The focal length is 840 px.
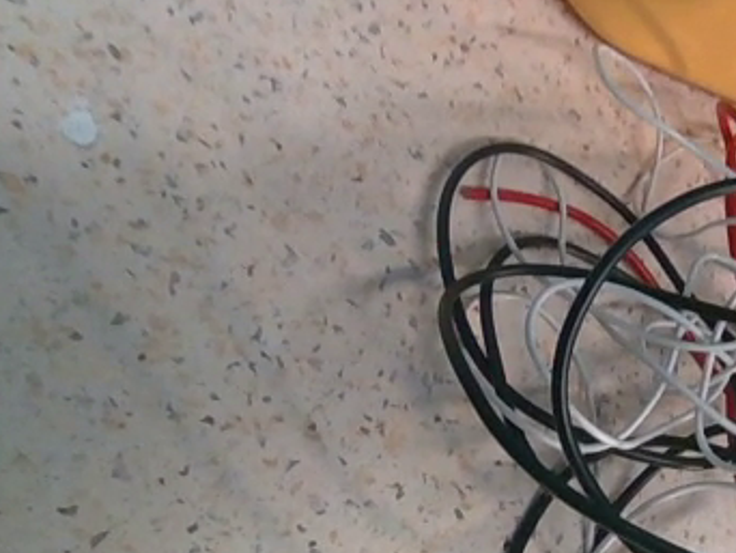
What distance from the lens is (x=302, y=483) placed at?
179 mm

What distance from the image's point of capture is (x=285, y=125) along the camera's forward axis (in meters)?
0.202

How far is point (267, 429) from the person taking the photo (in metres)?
0.179

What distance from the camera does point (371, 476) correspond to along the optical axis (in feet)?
0.614

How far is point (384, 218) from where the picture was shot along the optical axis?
0.208 meters

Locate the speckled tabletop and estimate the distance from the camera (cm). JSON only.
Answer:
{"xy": [89, 293], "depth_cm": 17.0}

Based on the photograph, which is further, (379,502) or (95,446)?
(379,502)

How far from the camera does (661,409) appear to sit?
236 millimetres

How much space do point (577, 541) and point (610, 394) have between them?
0.043 meters

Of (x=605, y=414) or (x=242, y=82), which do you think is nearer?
(x=242, y=82)

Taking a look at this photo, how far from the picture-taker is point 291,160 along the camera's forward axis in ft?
0.657

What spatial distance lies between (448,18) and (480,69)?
0.055 ft

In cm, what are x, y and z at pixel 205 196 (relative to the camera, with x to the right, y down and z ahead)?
(-3.5, -1.7, 18.7)

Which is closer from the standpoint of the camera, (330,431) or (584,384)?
(330,431)

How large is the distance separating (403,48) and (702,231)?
0.389 feet

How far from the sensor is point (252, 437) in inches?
6.97

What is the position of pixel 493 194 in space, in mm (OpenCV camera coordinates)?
(34, -22, 225)
